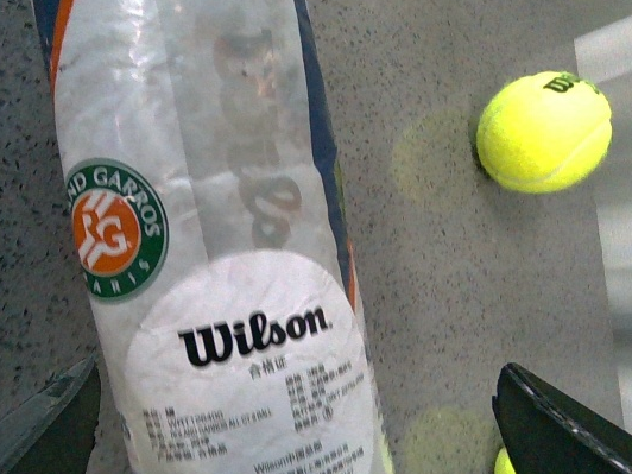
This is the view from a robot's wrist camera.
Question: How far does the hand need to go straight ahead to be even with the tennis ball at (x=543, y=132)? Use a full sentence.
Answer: Along the tool axis, the tennis ball at (x=543, y=132) sits beyond the tool tip by 6.8 inches.

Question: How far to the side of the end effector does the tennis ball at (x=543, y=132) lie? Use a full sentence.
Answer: Measured left/right from the fingertips, the tennis ball at (x=543, y=132) sits 5.6 inches to the right.

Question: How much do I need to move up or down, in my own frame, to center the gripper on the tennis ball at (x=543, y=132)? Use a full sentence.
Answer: Aligning the fingers with the tennis ball at (x=543, y=132), as seen in the wrist camera, takes a vertical move of 0.3 inches up.

